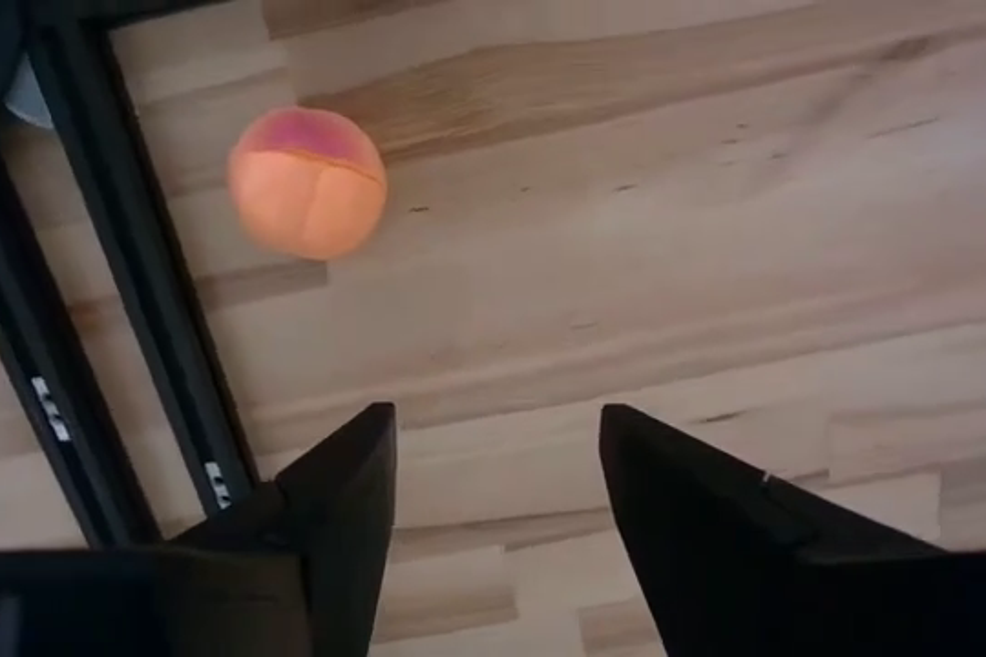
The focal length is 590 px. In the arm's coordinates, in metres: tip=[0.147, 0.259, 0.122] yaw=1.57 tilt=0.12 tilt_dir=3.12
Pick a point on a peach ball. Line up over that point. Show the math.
Peach ball: at (307, 179)
Where the gripper would land: (472, 302)
Offset right in the image ~ -0.055 m
Offset up in the image ~ 0.049 m
Image right, in the arm's axes = (cos(yaw), sin(yaw)) = (cos(1.57), sin(1.57)) = (0.001, 1.000)
Image up, in the arm's axes = (-sin(yaw), cos(yaw)) = (-1.000, 0.001)
Move = offset right * image right + offset up * image up = -0.055 * (0.001, 1.000) + 0.049 * (-1.000, 0.001) = (-0.049, -0.055) m
New position = tip + move = (0.147, 0.259) + (-0.049, -0.055) = (0.098, 0.204) m
Length of the move = sqrt((-0.049)**2 + (-0.055)**2) = 0.074 m
Already lined up (within 0.02 m)? 0.074 >= 0.02, so no
